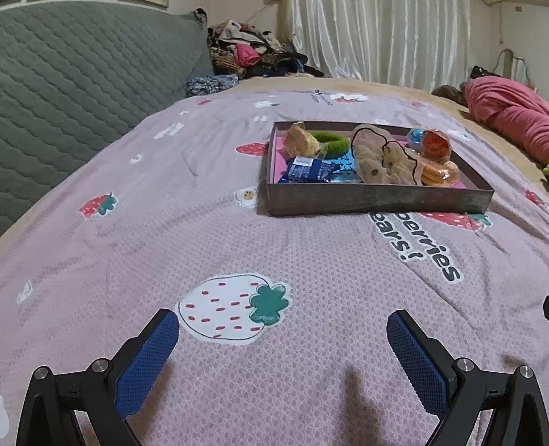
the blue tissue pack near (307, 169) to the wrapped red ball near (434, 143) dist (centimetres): 20
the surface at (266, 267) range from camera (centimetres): 19
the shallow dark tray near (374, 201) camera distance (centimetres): 25
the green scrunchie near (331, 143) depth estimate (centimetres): 35
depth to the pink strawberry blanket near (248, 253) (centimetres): 21
